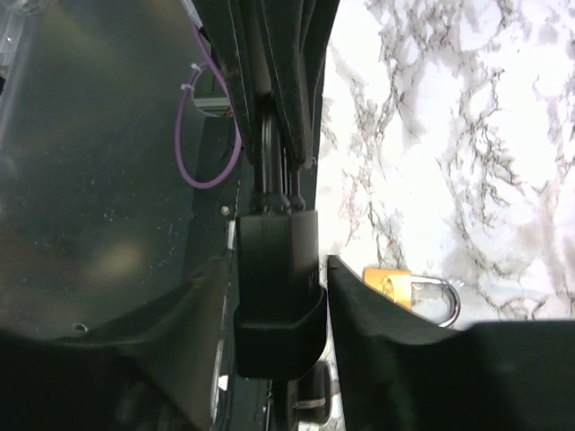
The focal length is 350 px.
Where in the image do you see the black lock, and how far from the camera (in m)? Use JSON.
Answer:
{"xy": [276, 309], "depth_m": 0.098}

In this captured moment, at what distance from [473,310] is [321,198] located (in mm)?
208

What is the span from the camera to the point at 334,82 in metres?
0.47

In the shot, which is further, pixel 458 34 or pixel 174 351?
pixel 458 34

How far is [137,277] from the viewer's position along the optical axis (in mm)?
456

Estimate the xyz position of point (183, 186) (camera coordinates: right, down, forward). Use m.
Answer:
(-0.143, -0.042, 0.476)

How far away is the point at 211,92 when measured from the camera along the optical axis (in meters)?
0.50

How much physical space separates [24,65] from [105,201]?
32.4 cm

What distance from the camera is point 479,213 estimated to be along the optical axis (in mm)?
393

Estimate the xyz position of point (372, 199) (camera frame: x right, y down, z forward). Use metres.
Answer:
(0.098, -0.021, 0.421)

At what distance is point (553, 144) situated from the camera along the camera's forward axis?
0.39 metres

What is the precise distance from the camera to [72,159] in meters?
0.53

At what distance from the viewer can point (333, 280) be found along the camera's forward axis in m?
0.12

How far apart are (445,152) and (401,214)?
0.09 metres

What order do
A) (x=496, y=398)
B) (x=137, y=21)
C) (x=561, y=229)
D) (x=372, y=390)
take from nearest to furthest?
(x=496, y=398)
(x=372, y=390)
(x=561, y=229)
(x=137, y=21)

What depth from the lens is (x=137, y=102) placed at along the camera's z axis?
1.733 feet

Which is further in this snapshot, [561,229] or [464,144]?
[464,144]

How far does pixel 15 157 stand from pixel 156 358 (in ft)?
2.11
